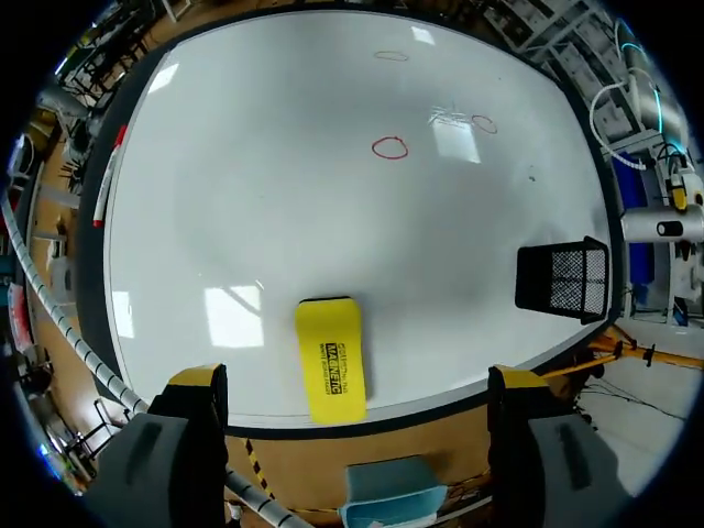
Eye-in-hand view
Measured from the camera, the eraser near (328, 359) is 16.8 cm away.
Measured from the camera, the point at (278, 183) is 18.9 cm away.
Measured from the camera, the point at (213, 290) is 17.9 cm away.
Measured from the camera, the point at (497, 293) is 21.8 cm away.
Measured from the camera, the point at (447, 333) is 20.9 cm away.
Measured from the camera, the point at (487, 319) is 21.6 cm away.
